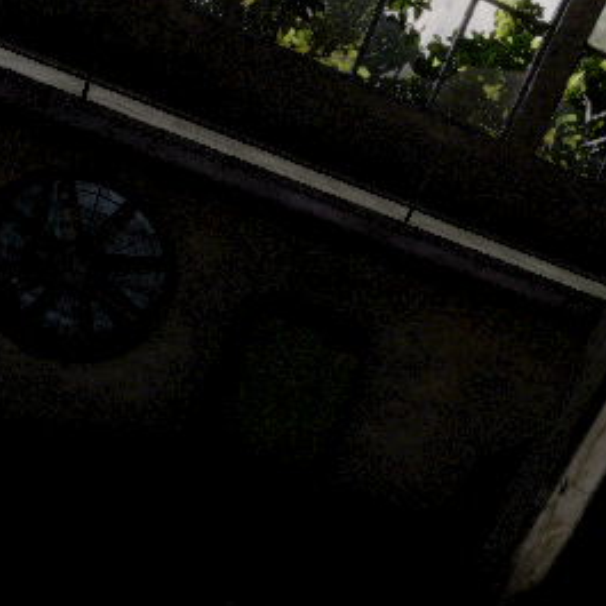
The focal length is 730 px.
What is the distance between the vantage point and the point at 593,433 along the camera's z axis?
19.7 ft

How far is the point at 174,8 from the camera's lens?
7.40 m

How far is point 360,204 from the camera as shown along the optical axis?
18.8ft

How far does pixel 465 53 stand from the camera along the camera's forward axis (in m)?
17.0

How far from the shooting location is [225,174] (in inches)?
220

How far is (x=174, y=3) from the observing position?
7387mm

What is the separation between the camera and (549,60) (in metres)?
8.00

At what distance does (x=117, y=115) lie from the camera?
17.3ft

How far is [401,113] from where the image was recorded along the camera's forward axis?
7.98m
